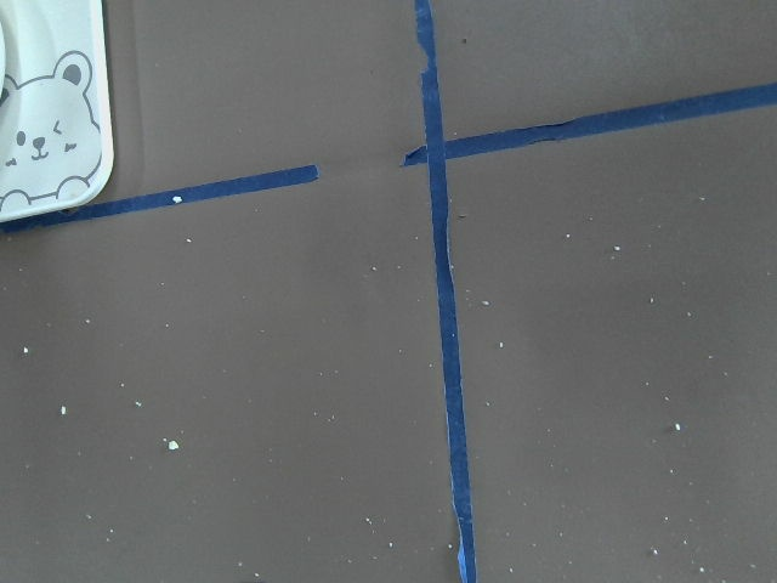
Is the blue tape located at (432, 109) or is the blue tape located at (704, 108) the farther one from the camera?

The blue tape located at (432, 109) is deeper.

